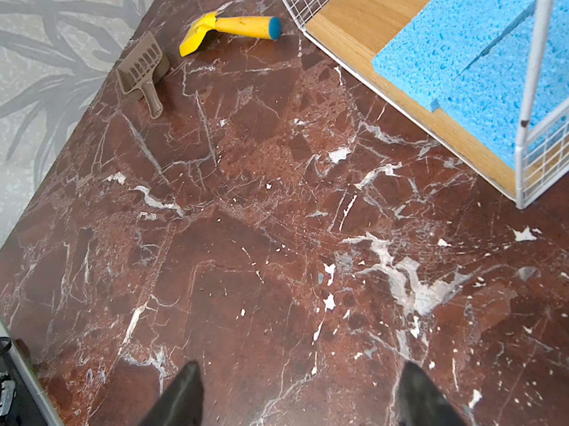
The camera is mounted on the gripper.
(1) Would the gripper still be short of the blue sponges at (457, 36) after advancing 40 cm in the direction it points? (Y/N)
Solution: N
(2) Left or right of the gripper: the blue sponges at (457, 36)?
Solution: right
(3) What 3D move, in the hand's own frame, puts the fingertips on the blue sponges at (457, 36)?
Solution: right by 13.6 cm, up by 5.5 cm, forward by 24.0 cm
